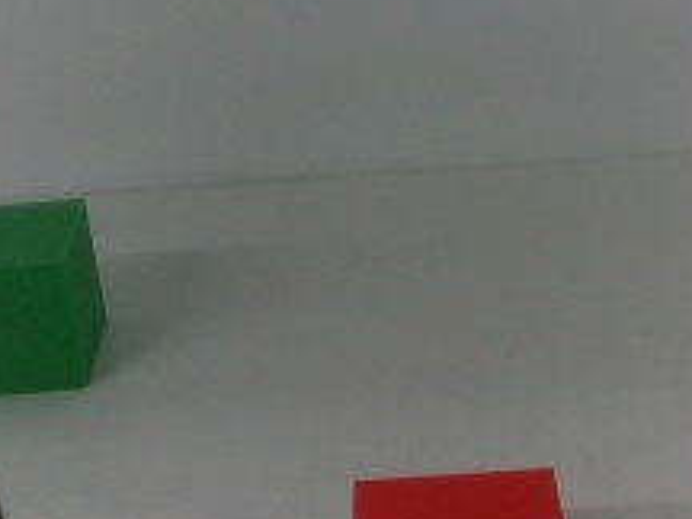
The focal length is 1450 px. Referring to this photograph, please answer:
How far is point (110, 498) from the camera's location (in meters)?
0.44

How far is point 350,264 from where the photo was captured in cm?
56.9

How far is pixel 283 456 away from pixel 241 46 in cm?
22.8

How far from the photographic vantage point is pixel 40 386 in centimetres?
50.5

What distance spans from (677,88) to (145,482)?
0.31m

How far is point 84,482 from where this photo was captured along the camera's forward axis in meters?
0.45

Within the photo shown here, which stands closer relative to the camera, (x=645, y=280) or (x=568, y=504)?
(x=568, y=504)

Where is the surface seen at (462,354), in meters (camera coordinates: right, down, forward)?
(0.041, 0.033, 0.507)

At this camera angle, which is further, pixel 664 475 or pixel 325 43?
pixel 325 43

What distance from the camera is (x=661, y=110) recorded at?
0.64 meters

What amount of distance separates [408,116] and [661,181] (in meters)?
0.11

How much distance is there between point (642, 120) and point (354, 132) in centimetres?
12.9

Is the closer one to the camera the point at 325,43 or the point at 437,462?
the point at 437,462

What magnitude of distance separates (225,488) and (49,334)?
9.3 cm

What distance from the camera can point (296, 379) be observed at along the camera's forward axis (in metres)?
0.50

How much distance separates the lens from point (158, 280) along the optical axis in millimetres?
563

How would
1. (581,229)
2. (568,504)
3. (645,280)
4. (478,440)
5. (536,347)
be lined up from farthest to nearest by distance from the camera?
(581,229) → (645,280) → (536,347) → (478,440) → (568,504)

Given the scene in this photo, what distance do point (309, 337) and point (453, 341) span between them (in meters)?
0.05

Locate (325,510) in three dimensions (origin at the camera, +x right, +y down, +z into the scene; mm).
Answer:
(-6, 74, 432)

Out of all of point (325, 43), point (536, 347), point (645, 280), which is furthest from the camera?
point (325, 43)

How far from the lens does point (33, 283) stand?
48.6cm

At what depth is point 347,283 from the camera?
0.56m

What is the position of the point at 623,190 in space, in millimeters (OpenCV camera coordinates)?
(118, -29, 612)
